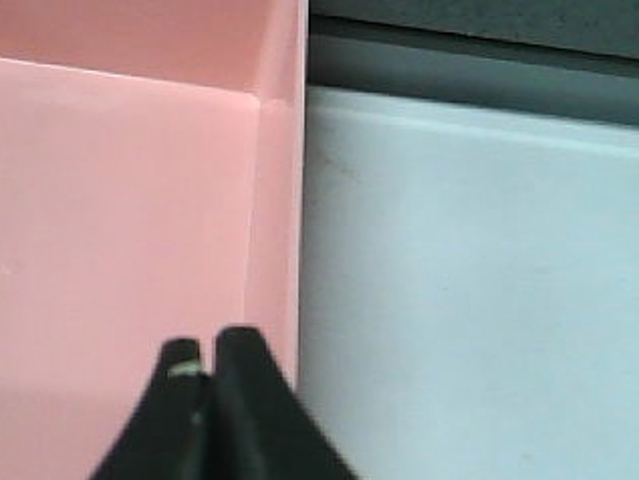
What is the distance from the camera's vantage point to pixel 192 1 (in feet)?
1.69

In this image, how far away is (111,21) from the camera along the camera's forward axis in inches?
20.60

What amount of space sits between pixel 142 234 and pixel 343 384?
0.387 feet

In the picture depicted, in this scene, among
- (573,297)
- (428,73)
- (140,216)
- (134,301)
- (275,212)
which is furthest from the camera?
(428,73)

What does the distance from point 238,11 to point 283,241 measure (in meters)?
0.19

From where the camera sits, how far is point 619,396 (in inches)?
18.91

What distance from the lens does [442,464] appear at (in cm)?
43.6

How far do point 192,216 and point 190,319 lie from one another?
6.2 centimetres

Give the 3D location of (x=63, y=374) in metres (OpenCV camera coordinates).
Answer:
(-0.108, 0.057, 0.417)

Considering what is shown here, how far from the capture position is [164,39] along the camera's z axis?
533 mm

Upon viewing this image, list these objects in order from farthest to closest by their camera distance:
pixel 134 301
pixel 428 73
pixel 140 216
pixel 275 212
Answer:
pixel 428 73 → pixel 140 216 → pixel 134 301 → pixel 275 212

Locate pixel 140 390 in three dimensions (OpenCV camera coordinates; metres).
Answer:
(-0.075, 0.063, 0.420)

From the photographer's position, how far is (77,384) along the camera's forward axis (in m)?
0.42

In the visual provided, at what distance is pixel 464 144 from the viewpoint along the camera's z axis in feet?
1.90

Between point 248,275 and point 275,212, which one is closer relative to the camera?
point 275,212

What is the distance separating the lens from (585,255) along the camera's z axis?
537mm

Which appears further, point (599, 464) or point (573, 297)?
point (573, 297)

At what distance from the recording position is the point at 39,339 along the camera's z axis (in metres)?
0.42

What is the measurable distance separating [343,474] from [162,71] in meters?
0.49

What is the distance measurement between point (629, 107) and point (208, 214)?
0.27m

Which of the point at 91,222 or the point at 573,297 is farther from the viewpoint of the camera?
the point at 573,297

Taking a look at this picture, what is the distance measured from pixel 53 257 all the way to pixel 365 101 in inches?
8.60

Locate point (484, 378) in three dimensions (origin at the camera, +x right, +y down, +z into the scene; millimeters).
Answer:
(74, 61, 471)
